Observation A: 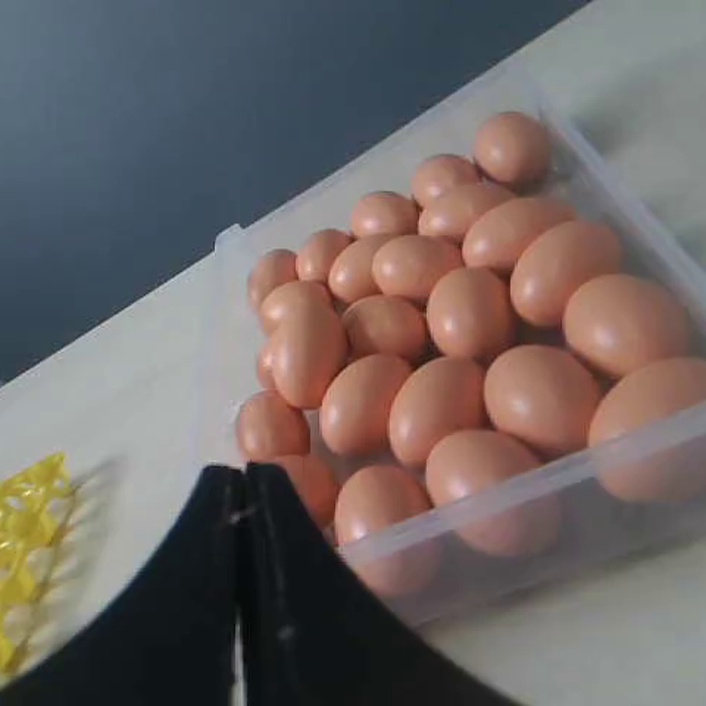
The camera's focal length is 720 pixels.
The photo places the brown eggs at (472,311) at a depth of 35 centimeters.
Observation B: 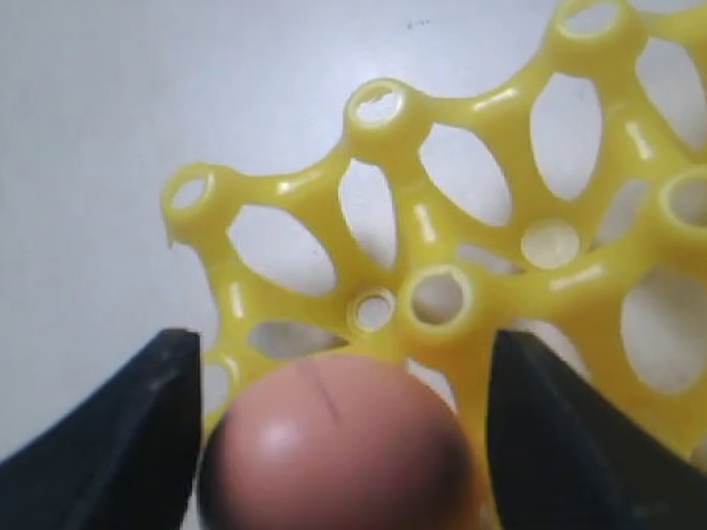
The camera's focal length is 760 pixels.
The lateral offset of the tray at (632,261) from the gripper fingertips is 5 centimeters to the right.
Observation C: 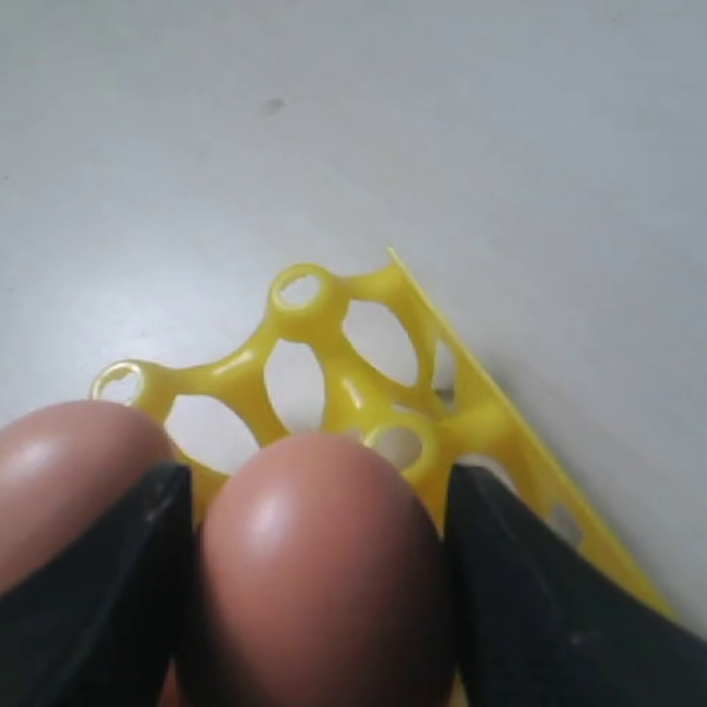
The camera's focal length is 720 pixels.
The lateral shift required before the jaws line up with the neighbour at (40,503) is 5 centimeters to the left.
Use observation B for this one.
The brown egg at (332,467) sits 10 centimeters from the camera.
